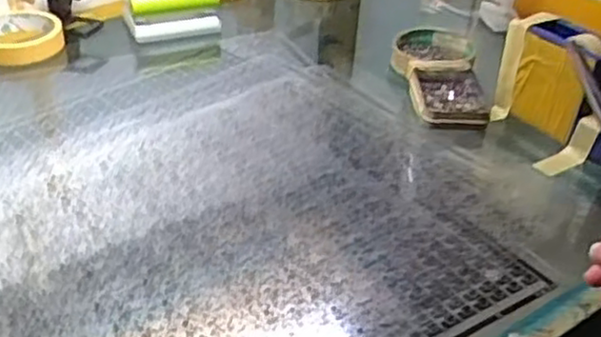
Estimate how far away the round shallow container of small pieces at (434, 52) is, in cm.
71.7
